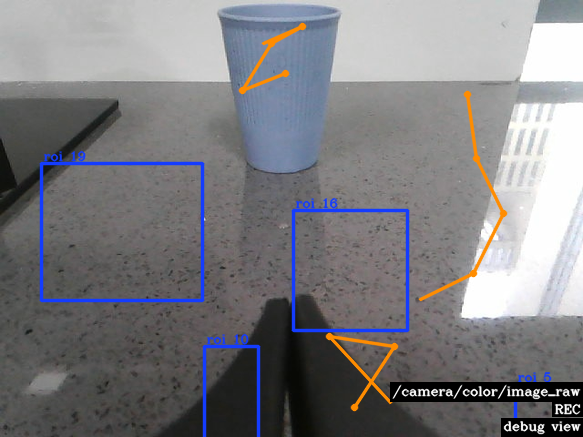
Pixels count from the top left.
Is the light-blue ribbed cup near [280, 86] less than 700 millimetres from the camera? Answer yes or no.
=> Yes
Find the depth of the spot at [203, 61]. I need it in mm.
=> About 549 millimetres
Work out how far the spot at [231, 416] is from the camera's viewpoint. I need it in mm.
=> About 65 millimetres
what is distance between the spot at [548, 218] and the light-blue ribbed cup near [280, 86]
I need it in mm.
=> About 188 millimetres
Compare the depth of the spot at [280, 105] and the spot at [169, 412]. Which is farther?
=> The spot at [280, 105]
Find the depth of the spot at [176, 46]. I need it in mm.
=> About 541 millimetres
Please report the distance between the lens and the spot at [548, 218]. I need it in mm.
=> About 281 millimetres
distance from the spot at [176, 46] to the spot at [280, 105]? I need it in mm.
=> About 309 millimetres
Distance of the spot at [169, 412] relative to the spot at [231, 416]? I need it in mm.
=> About 110 millimetres
